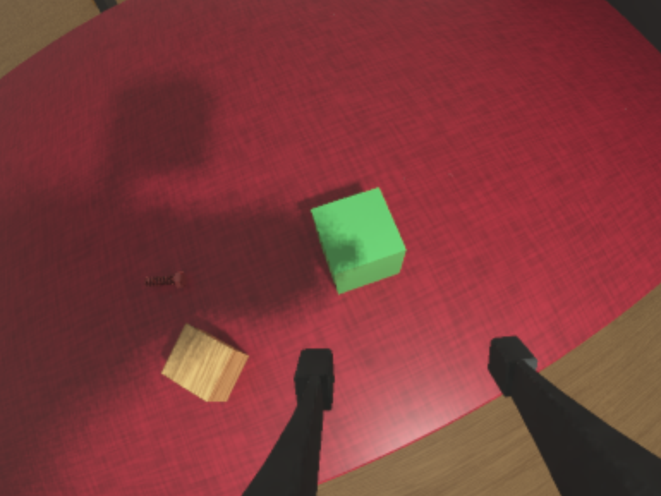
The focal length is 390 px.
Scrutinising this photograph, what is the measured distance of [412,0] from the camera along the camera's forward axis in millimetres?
442

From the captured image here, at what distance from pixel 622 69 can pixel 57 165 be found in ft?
2.395

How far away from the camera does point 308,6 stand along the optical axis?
1.473ft

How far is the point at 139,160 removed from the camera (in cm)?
37.5

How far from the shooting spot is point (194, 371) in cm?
25.2

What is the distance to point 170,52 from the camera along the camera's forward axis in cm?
43.8

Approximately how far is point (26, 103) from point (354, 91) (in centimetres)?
49.4

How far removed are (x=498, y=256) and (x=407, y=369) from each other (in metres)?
0.122

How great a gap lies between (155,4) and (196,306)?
1.624ft

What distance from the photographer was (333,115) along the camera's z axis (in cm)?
37.3

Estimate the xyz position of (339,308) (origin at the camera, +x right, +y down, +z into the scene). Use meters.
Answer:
(0.007, 0.047, 0.303)

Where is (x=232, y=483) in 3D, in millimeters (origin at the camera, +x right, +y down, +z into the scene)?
(-78, 179, 258)

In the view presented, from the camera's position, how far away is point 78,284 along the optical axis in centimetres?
32.9

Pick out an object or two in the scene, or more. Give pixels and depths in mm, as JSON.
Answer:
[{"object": "block", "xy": [359, 239], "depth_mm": 267}, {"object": "bolt", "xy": [167, 280], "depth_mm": 313}, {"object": "cube", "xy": [205, 364], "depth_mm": 254}]

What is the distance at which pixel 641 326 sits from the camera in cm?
98.8
